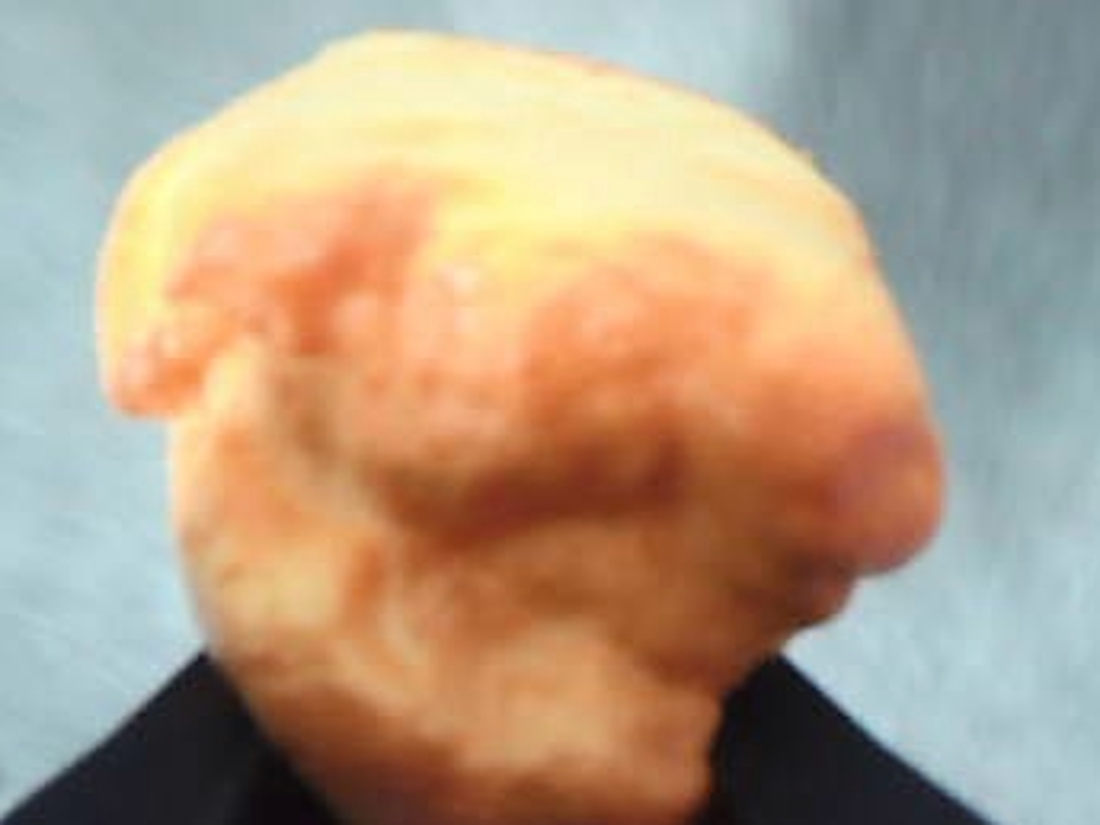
How far should the jaws open to grab the golden-brown bread at pixel [529, 359] (centimetres)?
about 4.5 centimeters
Depth of the golden-brown bread at pixel [529, 359] from the viewer (centimetres)?
about 7.3 centimeters
